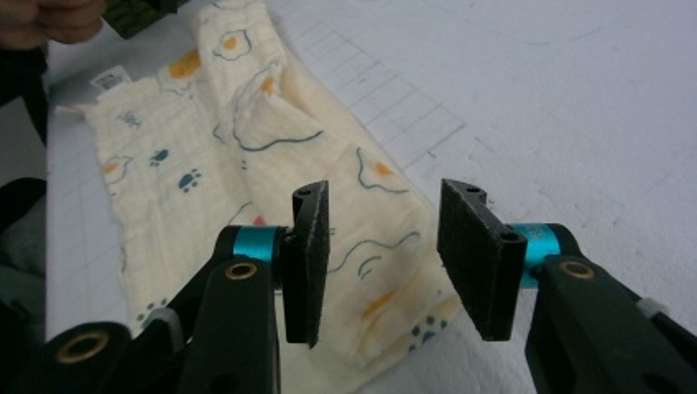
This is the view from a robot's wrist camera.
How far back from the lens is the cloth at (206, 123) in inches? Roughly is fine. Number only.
10

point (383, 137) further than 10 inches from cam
Nope.

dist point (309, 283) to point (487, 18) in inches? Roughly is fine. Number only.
8

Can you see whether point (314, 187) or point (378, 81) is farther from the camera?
point (378, 81)

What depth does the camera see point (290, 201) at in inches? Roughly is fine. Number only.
7

